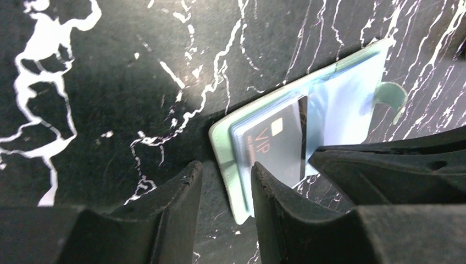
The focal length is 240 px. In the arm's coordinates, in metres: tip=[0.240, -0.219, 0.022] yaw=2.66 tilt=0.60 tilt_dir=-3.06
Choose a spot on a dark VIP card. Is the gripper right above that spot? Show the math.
Dark VIP card: at (274, 140)
Where the gripper would land: (224, 161)
Offset right in the image: about 0.036 m
Offset up in the image: about 0.006 m
Image right, in the arm's axes = (cos(yaw), sin(yaw)) = (cos(2.66), sin(2.66)) = (-0.886, 0.463)
Image up, in the arm's axes = (-sin(yaw), cos(yaw)) = (-0.463, -0.886)
Move = offset right * image right + offset up * image up = 0.036 * (-0.886, 0.463) + 0.006 * (-0.463, -0.886) = (-0.035, 0.011) m
New position = tip + move = (0.240, -0.219) + (-0.035, 0.011) = (0.205, -0.208) m
Distance to move = sqrt((-0.035)^2 + 0.011^2) = 0.037 m
Lined up (within 0.02 m)? 0.037 >= 0.02, so no
